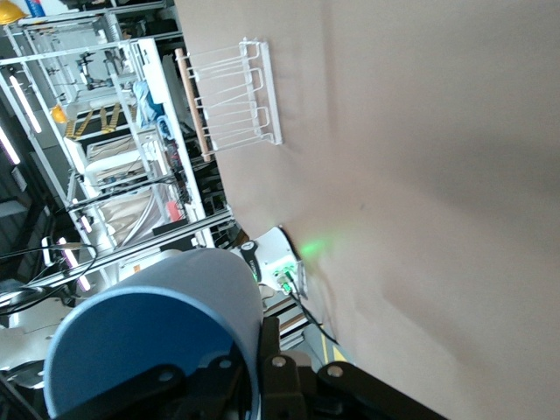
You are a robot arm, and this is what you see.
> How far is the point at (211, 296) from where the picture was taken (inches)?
about 5.1in
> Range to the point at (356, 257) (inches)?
about 27.3in
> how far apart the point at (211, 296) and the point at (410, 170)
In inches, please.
about 16.1in
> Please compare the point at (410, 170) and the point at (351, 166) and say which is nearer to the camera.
the point at (410, 170)
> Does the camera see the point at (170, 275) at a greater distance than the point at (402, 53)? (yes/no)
no
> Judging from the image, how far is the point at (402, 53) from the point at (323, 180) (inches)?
about 13.0in
